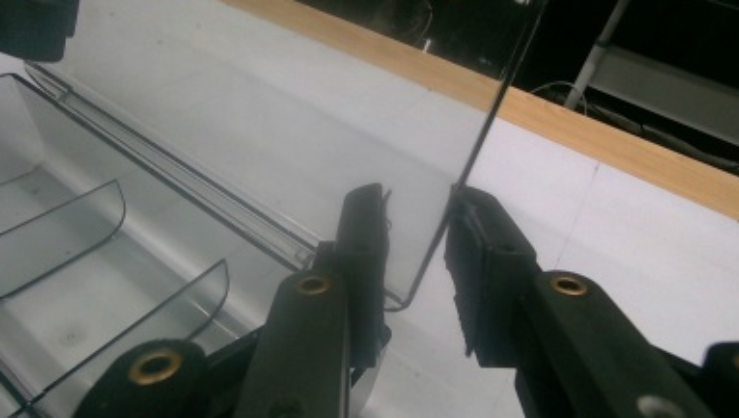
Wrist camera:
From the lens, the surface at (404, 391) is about 0.138 m away.
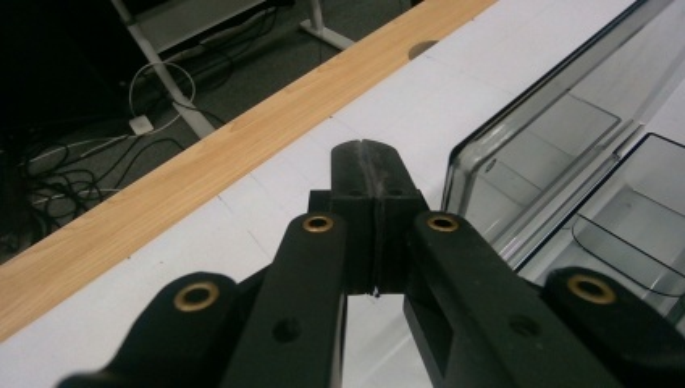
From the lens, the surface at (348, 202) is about 0.088 m away.
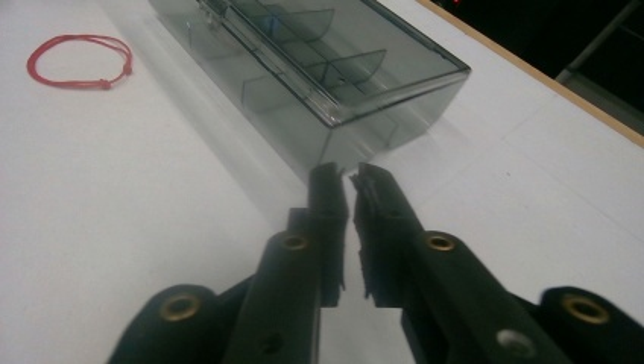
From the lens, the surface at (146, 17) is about 0.231 m away.
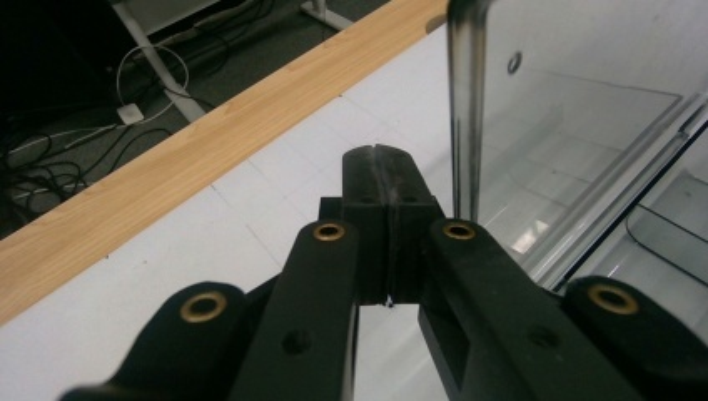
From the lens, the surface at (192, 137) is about 0.314 m away.
